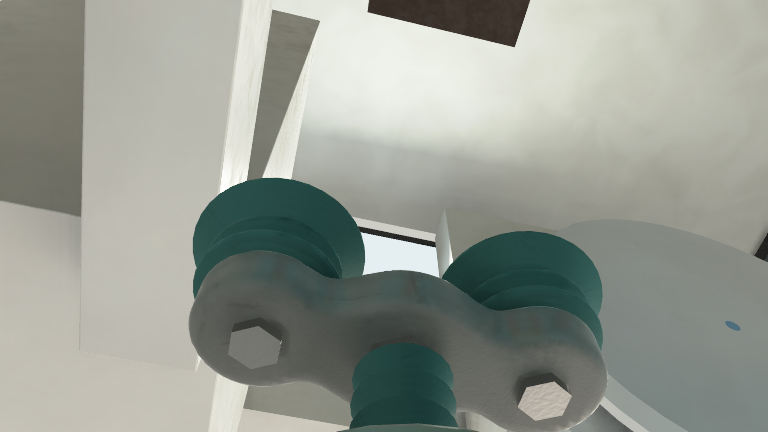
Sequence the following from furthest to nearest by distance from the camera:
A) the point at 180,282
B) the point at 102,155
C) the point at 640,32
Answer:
1. the point at 640,32
2. the point at 180,282
3. the point at 102,155

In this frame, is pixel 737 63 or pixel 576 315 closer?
pixel 576 315

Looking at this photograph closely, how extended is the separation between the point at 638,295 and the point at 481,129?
2.816 metres

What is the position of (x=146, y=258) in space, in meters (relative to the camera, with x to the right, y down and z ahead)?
(-0.204, 0.037, 0.586)

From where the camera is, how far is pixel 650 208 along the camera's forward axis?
3.911 metres

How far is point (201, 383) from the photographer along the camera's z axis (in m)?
0.776

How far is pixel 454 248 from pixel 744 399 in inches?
97.87

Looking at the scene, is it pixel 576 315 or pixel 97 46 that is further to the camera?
pixel 97 46

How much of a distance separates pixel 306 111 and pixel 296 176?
393 millimetres

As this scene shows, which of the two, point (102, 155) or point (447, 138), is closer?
point (102, 155)

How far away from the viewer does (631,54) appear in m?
3.475

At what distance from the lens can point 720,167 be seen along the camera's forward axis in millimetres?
3781

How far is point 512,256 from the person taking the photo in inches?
5.00

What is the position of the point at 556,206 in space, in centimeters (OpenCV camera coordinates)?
(98.9, -5.4, 390.9)

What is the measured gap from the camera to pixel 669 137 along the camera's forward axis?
3.696 metres

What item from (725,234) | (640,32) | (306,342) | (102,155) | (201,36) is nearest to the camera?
(306,342)

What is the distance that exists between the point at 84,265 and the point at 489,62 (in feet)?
10.272

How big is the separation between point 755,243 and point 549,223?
123.6 centimetres

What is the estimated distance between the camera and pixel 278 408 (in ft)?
5.765

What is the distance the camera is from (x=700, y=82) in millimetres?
3544

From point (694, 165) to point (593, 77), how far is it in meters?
0.807

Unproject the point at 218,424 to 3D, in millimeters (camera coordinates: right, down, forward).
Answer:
(-229, 289, 944)

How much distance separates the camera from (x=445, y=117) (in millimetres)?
3649
